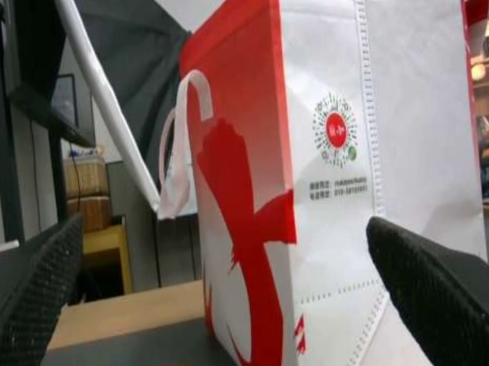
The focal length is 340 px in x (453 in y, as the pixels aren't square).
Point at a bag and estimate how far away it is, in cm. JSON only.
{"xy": [323, 105], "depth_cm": 26.1}
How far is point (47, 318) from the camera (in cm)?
9.7
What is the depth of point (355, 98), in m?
0.269
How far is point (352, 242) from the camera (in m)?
0.265
